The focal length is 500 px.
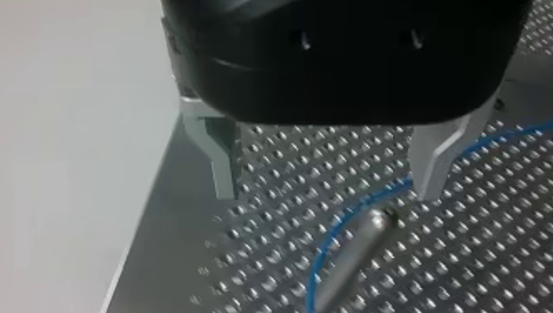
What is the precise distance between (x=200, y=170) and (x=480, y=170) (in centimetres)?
23.7

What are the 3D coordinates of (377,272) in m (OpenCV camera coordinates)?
(0.070, 0.080, 0.349)

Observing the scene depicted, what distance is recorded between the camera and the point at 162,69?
46.7cm

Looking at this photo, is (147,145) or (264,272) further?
(147,145)

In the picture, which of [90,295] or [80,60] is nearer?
[90,295]

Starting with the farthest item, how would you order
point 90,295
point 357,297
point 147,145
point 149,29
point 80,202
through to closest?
point 149,29 > point 147,145 > point 80,202 > point 357,297 > point 90,295

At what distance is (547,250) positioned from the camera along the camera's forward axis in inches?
15.33

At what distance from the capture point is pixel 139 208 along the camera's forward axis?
0.37m

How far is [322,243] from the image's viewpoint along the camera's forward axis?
0.35 meters

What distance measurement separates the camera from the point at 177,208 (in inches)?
13.74

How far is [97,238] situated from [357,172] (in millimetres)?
198

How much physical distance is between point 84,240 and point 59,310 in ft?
0.17

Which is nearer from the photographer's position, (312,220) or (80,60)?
(312,220)

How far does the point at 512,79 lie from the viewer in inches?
20.52

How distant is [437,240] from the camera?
37.6cm

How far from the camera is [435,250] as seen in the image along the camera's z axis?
0.37 meters

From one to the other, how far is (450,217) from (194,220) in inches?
7.83

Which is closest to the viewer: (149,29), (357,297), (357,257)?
(357,257)

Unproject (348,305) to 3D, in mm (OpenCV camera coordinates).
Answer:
(47, 98, 329)

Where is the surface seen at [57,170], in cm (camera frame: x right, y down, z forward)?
(-15.9, 1.0, 37.4)

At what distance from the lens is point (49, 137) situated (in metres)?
0.39

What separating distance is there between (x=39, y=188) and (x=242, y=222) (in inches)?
5.69

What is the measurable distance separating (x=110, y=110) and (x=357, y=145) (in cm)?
20.6
